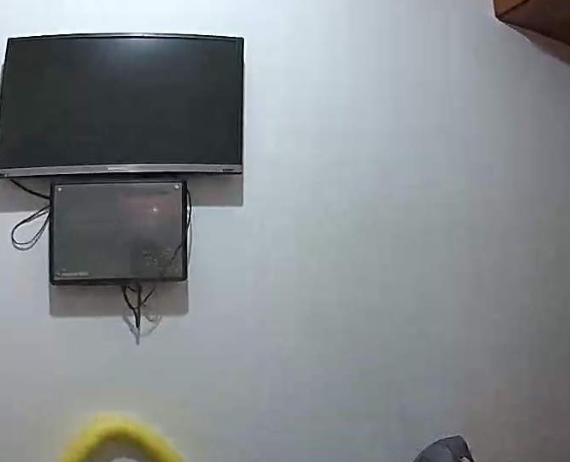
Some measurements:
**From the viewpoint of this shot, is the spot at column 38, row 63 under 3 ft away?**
No.

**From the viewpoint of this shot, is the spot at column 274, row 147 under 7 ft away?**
Yes.

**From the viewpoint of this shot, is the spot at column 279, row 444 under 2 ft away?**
No.

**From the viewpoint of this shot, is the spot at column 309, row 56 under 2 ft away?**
No.

